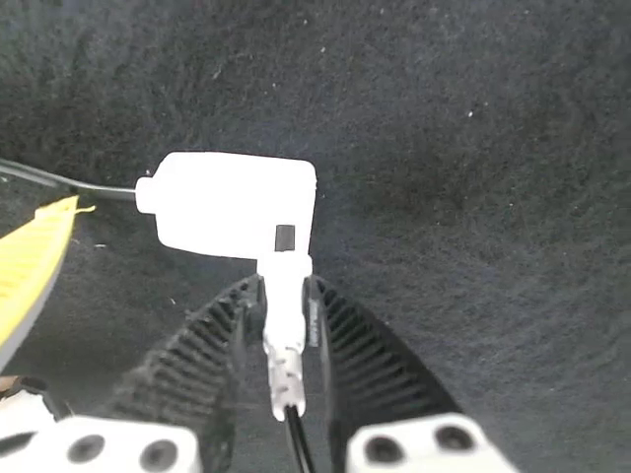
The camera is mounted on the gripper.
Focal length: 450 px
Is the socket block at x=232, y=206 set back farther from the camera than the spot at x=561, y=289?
No.
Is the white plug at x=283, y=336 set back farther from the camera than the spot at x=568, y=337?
No.
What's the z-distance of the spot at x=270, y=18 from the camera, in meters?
I'd say 0.120 meters.
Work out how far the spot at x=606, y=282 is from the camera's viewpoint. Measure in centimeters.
Maybe 16.8 centimeters.
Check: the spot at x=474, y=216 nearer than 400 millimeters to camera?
Yes.
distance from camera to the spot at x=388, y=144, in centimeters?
Maybe 14.0 centimeters.
